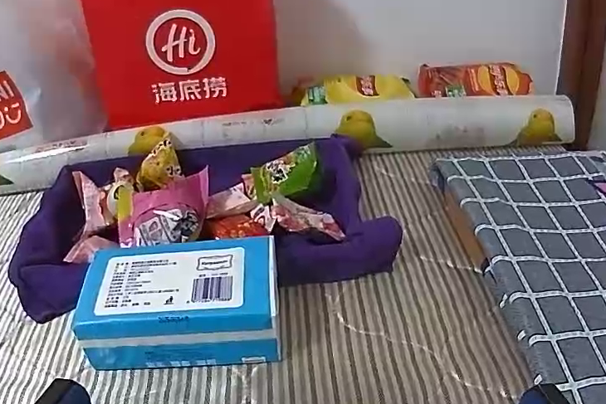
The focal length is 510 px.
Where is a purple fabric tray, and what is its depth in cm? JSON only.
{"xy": [47, 284], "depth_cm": 42.8}
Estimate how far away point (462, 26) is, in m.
0.694
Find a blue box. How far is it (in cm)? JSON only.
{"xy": [200, 303], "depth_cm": 35.9}
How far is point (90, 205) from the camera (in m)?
0.495
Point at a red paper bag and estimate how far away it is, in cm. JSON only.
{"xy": [181, 21], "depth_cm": 54.7}
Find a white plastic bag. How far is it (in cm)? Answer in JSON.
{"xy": [2, 59], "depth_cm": 51.4}
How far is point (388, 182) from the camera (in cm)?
57.9
